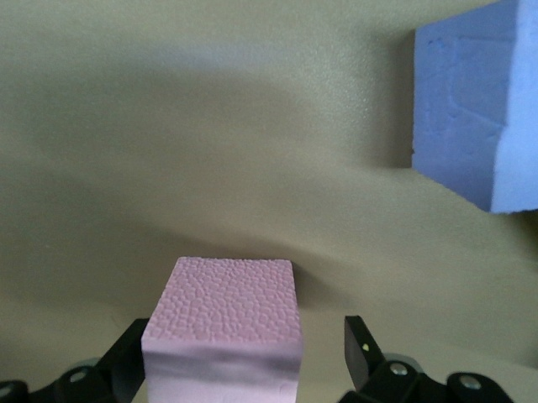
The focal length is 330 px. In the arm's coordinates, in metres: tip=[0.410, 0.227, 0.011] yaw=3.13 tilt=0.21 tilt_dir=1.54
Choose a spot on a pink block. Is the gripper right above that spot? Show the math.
Pink block: pixel (224, 328)
Spot straight below the gripper: (249, 321)
Gap right in the image: about -0.007 m
Gap up in the image: about 0.024 m (as if seen from straight overhead; perspective puts the point's pixel below the landing spot)
Image right, in the arm's axes = (cos(yaw), sin(yaw)) = (cos(3.13), sin(3.13)) = (-1.000, 0.012)
Image up, in the arm's axes = (-sin(yaw), cos(yaw)) = (-0.012, -1.000)
Move = gap right * image right + gap up * image up = -0.007 * (-1.000, 0.012) + 0.024 * (-0.012, -1.000) = (0.007, -0.024) m
Target = tip + move = (0.410, 0.227) + (0.007, -0.024) = (0.417, 0.203) m
Distance to move = sqrt(0.007^2 + (-0.024)^2) = 0.025 m
Lined up (within 0.02 m)? 0.025 >= 0.02, so no
